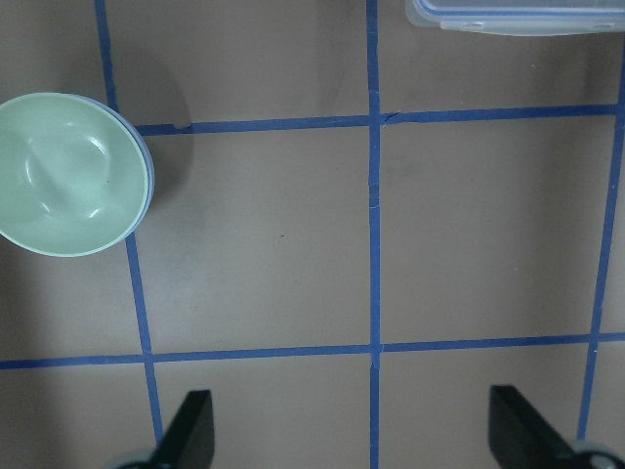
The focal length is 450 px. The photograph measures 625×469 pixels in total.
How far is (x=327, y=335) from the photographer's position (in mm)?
486

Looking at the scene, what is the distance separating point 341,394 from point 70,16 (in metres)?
0.459

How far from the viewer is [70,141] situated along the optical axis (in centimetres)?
41.7

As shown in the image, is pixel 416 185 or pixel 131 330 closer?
pixel 416 185

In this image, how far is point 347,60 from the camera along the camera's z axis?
16.43 inches

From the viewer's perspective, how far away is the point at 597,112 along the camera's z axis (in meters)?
0.430

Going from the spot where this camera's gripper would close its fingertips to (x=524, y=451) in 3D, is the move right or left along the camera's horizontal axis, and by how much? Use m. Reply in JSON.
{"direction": "right", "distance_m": 0.044}

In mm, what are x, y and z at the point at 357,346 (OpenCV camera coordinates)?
(47, 120, 489)

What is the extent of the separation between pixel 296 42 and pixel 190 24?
9.6 cm

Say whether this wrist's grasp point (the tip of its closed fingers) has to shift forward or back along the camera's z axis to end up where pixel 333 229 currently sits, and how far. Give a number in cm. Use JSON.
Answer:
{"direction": "forward", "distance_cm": 29.6}

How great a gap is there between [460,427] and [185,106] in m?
0.454

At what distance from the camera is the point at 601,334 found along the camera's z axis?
0.489m

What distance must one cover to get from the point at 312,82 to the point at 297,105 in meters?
0.025

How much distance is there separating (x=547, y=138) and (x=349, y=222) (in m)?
0.206

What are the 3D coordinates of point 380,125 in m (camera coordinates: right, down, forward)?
(0.063, -0.104, 0.432)

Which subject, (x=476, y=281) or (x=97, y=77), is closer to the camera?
(x=97, y=77)

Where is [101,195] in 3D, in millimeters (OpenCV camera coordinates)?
(-203, -37, 433)

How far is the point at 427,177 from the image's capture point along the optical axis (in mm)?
443

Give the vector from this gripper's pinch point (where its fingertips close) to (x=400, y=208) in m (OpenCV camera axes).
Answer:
(0.074, -0.083, 0.291)

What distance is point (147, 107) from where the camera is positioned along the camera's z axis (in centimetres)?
42.7

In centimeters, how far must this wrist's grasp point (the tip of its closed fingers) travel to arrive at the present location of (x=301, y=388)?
36.0

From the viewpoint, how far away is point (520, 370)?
49.9 centimetres

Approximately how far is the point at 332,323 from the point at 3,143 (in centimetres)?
34.3

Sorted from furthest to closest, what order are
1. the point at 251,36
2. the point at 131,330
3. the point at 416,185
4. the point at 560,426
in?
the point at 560,426, the point at 131,330, the point at 416,185, the point at 251,36

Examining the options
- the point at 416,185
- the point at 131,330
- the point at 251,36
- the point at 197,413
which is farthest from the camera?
the point at 131,330

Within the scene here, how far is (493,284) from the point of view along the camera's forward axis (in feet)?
1.549

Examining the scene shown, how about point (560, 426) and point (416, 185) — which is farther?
point (560, 426)
